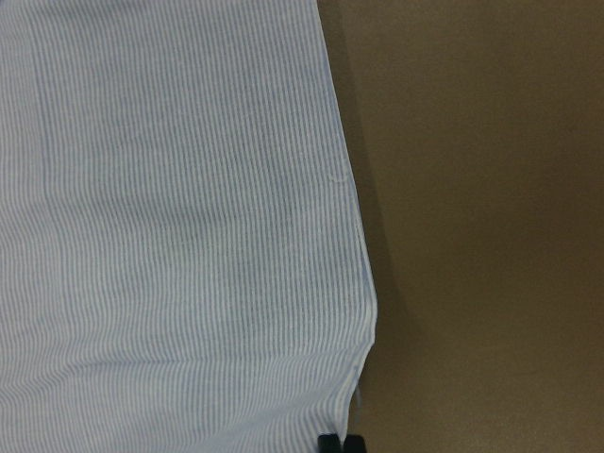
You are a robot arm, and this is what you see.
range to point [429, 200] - 20.8 cm
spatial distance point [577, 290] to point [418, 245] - 7.5 cm
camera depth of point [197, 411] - 21.6 cm
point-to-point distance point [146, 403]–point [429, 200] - 17.2 cm
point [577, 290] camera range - 20.2 cm
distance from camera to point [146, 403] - 21.9 cm
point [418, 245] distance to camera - 20.9 cm
